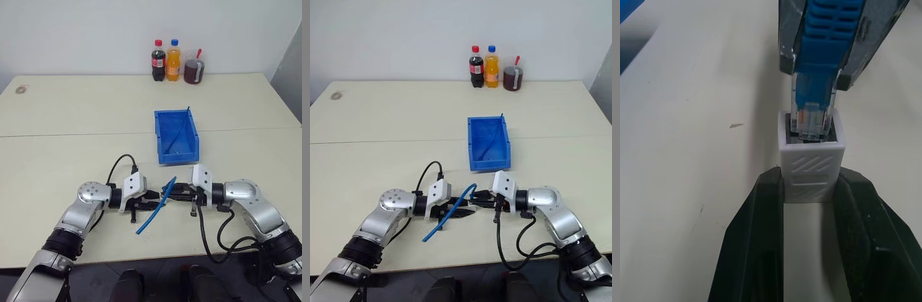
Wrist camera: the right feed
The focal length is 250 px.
Does the coupler at pixel [811, 171] lie beyond 20 cm of the camera? Write 1 for yes and 0 for no. 0
Does pixel [690, 273] lie beyond 14 cm of the camera? Write 1 for yes and 0 for no. 0
Does pixel [856, 197] lie beyond 3.2 cm of the camera? Write 1 for yes and 0 for no. 1
Does pixel [848, 269] lie beyond 4 cm of the camera? Write 1 for yes and 0 for no. 1
Does pixel [635, 216] lie beyond 14 cm of the camera? Write 1 for yes and 0 for no. 0
Does pixel [749, 174] lie beyond 5.7 cm of the camera? Write 1 for yes and 0 for no. 1
Estimate, in the real 3D scene, the distance from the coupler at pixel [811, 171] to pixel [848, 269]. In cm, please. No need to be exact. 3 cm
